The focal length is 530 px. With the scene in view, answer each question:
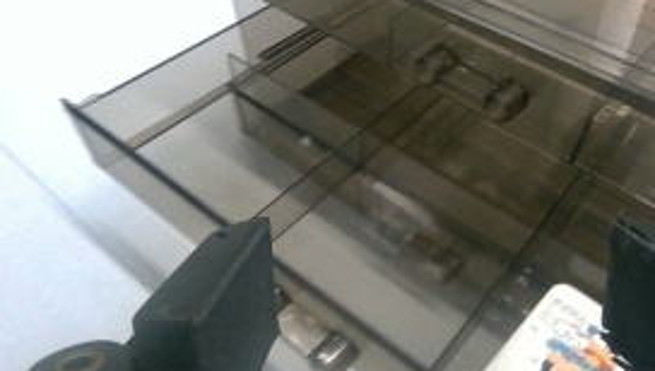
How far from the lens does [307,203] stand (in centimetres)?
23.6

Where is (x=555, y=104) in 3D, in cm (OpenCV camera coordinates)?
(6.3, -2.3, 14.1)

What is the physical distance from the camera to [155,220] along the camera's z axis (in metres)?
0.24

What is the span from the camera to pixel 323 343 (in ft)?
0.45

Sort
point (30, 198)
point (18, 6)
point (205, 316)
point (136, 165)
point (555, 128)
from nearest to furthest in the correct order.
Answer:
point (205, 316), point (555, 128), point (136, 165), point (30, 198), point (18, 6)

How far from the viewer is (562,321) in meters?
0.15

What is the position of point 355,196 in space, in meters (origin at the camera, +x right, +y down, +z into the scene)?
(0.013, 0.005, 0.235)

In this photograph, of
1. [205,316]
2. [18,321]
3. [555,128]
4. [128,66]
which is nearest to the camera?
[205,316]

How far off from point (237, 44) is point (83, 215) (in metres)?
0.10

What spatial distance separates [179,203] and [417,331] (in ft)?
0.32

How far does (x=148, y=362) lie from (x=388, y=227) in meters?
0.17

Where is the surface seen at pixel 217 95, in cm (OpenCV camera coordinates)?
(-4.5, -3.7, 22.9)

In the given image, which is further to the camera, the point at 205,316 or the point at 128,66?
the point at 128,66

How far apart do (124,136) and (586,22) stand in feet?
0.53

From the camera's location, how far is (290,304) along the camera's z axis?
0.482 feet

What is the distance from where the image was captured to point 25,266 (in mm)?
227

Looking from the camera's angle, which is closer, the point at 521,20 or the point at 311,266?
the point at 521,20

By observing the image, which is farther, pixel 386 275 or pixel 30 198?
pixel 30 198

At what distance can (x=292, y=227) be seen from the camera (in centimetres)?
22.9

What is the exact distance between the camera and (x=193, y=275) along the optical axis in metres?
0.08

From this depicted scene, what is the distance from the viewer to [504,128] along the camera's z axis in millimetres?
156

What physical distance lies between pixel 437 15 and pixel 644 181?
0.08m

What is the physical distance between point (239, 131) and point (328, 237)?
7.6 centimetres
